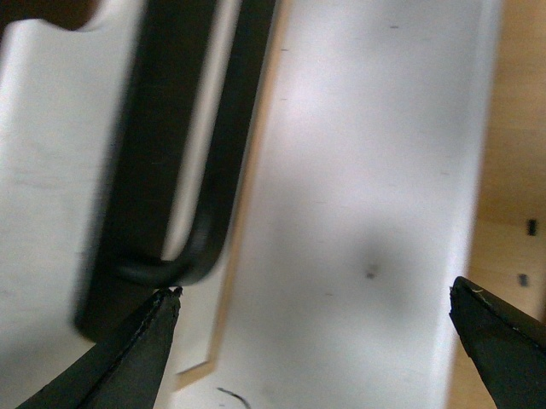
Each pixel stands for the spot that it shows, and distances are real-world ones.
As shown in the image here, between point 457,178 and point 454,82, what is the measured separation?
68 millimetres

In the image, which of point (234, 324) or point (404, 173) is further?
point (234, 324)

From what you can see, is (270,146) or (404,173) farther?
(270,146)

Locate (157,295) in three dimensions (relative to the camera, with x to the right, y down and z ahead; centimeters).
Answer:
(-3.1, 2.3, 9.2)

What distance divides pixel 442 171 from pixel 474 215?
34 mm

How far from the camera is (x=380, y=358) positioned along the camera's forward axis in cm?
22.1

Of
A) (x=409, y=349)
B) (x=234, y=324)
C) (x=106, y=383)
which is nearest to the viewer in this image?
(x=106, y=383)

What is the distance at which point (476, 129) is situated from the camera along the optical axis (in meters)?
0.218

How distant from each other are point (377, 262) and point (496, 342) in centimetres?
15.0

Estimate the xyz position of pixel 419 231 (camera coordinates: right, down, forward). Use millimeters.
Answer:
(96, 14, 222)

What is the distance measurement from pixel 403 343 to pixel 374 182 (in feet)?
0.356

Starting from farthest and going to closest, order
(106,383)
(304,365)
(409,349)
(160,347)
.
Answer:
(304,365), (409,349), (160,347), (106,383)

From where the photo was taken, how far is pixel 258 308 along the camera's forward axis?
266 mm

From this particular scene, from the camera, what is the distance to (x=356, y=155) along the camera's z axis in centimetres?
25.1

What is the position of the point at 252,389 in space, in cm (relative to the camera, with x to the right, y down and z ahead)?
(-1.5, 13.7, 25.7)

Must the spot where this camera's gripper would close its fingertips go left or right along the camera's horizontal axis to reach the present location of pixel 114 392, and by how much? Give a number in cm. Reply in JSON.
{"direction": "left", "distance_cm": 4.2}

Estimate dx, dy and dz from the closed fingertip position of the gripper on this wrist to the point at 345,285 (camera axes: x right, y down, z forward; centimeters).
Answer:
(4.2, 3.2, 13.7)

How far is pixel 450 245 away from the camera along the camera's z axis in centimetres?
21.2

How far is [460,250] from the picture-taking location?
0.686ft

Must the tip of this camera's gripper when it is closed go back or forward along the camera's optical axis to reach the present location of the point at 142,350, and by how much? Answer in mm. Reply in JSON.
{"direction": "back", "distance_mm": 22}

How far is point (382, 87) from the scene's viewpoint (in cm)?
25.0

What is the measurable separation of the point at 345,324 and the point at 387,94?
16.8cm

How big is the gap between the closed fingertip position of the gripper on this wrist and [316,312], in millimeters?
154

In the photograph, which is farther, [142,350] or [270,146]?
[270,146]

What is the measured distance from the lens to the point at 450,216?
0.706 feet

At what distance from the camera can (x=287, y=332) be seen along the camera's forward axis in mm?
252
